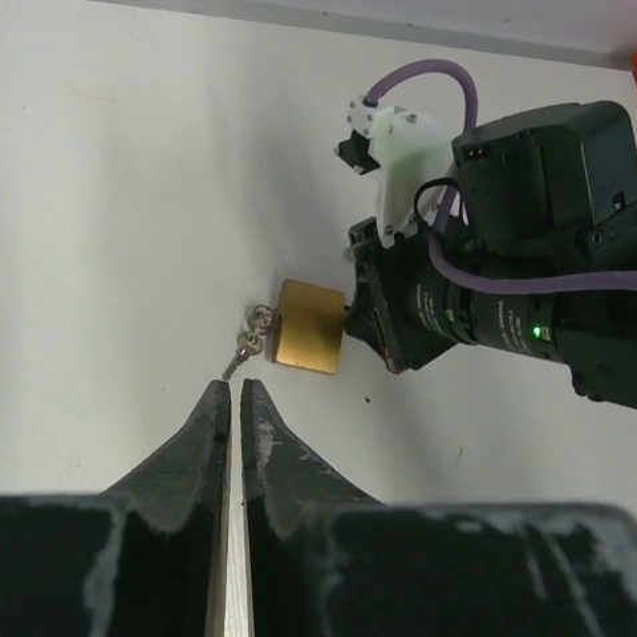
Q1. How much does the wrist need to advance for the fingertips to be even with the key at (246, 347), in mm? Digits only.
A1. 182

